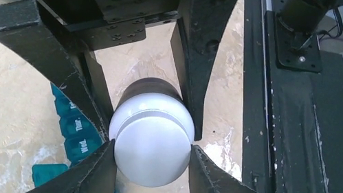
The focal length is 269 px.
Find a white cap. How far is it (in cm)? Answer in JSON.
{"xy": [151, 139], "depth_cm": 13.2}
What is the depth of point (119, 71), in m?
0.382
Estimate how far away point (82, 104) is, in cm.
15.0
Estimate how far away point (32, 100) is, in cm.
34.5
